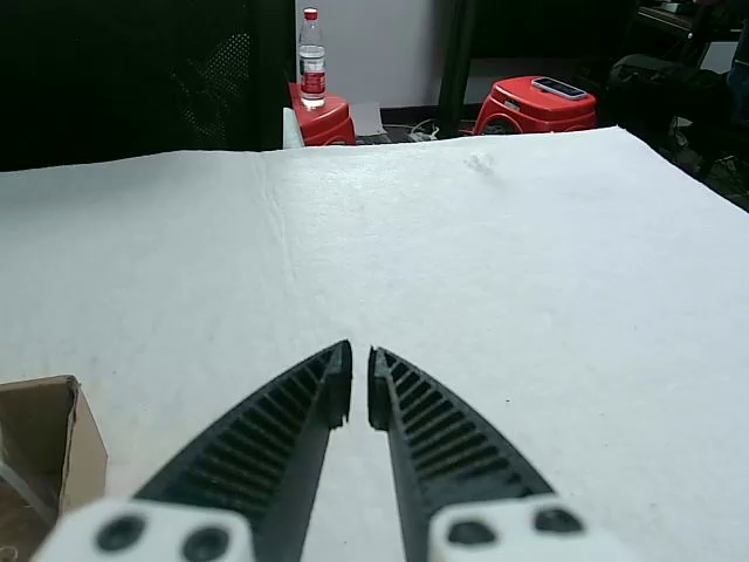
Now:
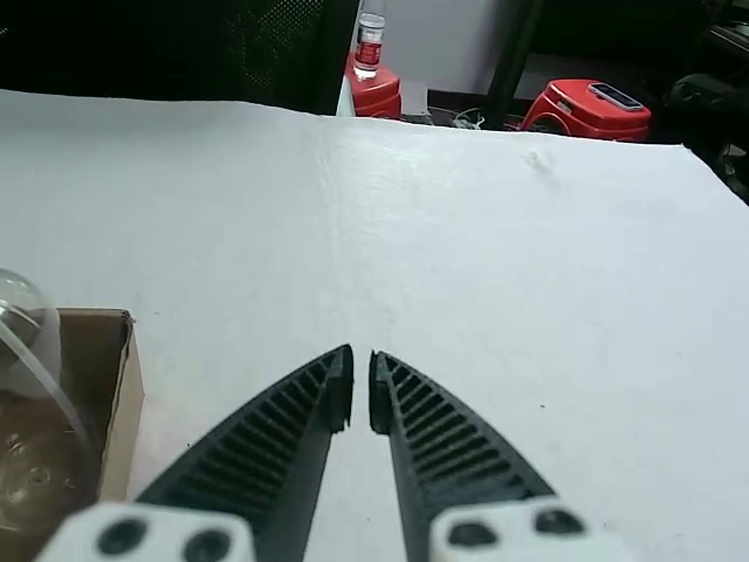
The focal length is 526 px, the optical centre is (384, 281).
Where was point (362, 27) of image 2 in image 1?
[303, 59]
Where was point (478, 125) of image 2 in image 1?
[433, 136]
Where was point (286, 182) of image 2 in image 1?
[233, 222]
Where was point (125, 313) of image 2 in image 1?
[71, 378]
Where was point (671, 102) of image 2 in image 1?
[611, 85]
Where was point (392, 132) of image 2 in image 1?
[334, 158]
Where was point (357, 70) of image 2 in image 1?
[305, 101]
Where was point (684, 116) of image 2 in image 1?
[627, 97]
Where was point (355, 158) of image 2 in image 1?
[300, 188]
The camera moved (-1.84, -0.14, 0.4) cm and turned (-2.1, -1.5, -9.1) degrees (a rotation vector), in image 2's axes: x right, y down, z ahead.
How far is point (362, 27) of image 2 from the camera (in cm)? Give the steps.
In image 1: (303, 59)
Lens distortion: small
With the camera's turn undone = (303, 59) rotated by (2.1, 1.5, 9.1) degrees = (354, 28)
Shift in x = 354 - 362 = -8 px, too small to triangulate
Estimated depth ≈ 119.5 cm
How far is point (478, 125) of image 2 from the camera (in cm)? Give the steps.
In image 1: (433, 136)
Lens distortion: small
With the camera's turn undone = (433, 136) rotated by (2.1, 1.5, 9.1) degrees = (472, 125)
Shift in x = 472 - 478 = -6 px, too small to triangulate
Estimated depth ≈ 191.9 cm
